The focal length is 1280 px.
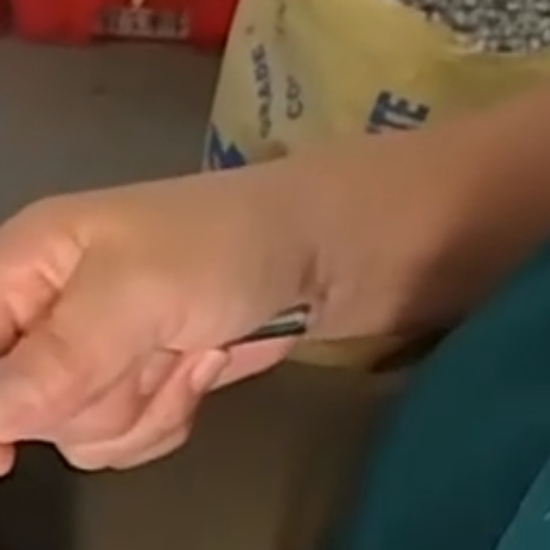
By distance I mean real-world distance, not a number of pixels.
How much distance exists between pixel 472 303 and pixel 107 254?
147mm

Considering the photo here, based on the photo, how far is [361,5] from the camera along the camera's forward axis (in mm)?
793

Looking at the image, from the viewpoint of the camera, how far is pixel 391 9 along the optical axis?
2.589ft

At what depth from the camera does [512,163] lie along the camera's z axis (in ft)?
1.42

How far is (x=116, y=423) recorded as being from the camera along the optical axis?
35.3 cm

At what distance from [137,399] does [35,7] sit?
1089 mm

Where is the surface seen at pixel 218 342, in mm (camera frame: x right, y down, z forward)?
(-16, 19, 358)

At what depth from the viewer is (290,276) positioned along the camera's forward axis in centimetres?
36.8

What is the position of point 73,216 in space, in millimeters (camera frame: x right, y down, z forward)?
(-56, -16, 352)

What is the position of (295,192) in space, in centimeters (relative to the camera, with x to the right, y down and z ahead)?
(0.6, -2.4, 37.5)

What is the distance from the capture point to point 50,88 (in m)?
1.40

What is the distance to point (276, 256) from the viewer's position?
0.36 m

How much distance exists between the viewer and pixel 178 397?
1.187 ft

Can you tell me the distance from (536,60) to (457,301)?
38.8cm

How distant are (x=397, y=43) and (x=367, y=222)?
1.438 ft

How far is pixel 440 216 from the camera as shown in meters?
0.41
